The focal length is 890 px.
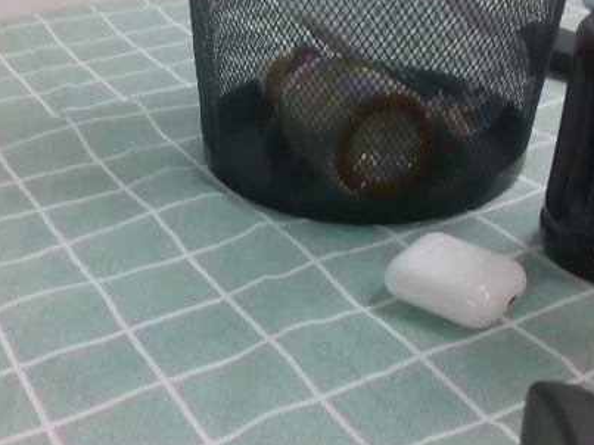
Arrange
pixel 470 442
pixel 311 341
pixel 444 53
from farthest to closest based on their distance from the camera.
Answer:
pixel 444 53, pixel 311 341, pixel 470 442

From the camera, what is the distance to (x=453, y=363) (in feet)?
1.16

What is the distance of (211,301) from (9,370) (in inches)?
3.57

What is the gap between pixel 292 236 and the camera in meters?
0.44

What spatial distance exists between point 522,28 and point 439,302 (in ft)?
0.46

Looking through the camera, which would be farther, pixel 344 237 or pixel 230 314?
pixel 344 237

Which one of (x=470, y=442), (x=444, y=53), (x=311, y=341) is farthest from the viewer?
(x=444, y=53)

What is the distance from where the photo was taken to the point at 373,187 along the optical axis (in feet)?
1.44

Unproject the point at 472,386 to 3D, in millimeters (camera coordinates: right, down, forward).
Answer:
(67, 63, 343)

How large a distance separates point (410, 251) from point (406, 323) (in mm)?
35

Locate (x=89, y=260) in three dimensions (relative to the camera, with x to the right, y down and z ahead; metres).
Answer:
(-0.099, 0.018, 0.419)

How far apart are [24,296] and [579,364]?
0.24m

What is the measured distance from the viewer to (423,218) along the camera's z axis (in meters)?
0.45

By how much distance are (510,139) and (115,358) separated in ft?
0.75

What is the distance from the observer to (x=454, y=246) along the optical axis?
1.289 ft

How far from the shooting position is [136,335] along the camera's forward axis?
0.37m

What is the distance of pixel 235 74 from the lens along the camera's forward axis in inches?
17.32

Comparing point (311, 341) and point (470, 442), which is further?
point (311, 341)

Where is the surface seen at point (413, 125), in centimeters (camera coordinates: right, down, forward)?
(5.5, -4.6, 42.7)

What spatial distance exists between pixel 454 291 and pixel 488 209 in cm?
10.1

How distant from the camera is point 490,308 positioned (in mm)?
367

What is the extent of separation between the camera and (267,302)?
38.9 cm
